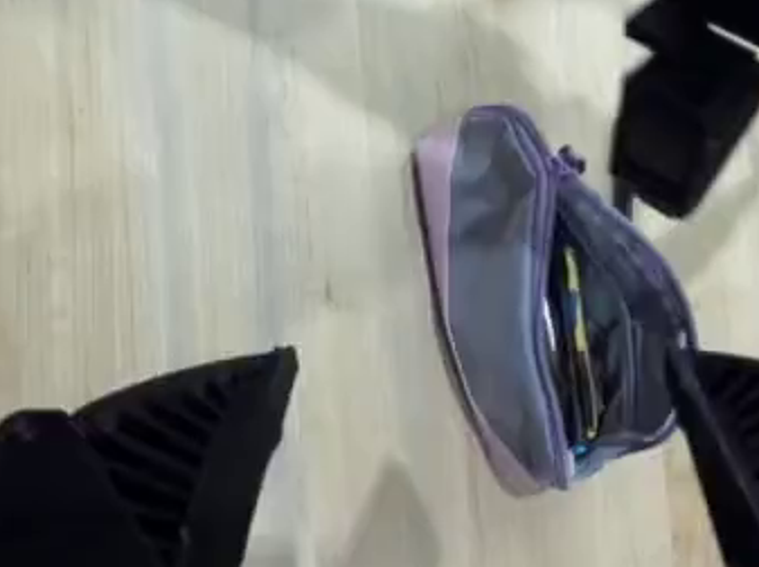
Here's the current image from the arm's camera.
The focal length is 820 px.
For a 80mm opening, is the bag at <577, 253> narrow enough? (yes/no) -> no
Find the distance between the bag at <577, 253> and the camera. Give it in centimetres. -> about 46.6cm
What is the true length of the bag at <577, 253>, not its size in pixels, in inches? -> about 8.4in
